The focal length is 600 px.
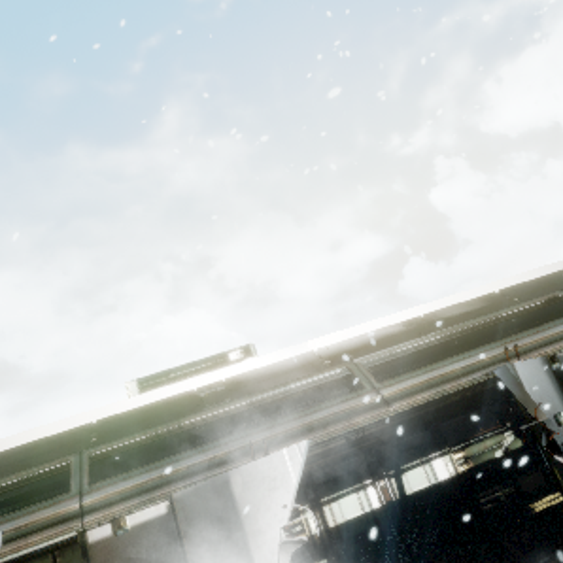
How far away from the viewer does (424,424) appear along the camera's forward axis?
14548mm

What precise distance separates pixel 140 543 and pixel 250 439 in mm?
1576

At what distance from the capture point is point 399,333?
10.1 metres

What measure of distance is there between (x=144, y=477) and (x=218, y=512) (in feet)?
4.13

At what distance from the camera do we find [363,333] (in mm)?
10616

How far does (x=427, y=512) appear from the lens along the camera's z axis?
1475 centimetres

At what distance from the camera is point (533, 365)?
698 centimetres

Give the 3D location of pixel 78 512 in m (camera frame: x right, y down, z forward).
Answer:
(-2.10, 2.41, 6.66)

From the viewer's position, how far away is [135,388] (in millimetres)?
12446

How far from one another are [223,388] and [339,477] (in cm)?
646

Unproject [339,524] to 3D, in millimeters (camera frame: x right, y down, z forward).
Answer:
(1397, 5633, 14443)

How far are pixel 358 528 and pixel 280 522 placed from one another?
9.35 m

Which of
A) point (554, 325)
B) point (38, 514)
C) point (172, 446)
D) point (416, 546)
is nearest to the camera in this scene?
point (38, 514)

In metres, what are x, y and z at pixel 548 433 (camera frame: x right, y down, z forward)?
(2.90, 1.63, 6.48)

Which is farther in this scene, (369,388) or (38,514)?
(369,388)

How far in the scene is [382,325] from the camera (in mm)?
10705

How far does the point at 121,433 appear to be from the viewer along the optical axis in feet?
29.0

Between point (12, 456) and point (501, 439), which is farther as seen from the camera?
point (501, 439)

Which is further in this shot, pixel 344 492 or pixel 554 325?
pixel 344 492

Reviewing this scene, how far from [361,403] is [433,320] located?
3367 millimetres

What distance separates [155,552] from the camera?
20.9 feet

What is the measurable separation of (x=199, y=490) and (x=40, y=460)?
3.47m

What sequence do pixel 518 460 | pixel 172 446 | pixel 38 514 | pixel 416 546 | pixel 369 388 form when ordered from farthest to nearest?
pixel 518 460
pixel 416 546
pixel 172 446
pixel 369 388
pixel 38 514
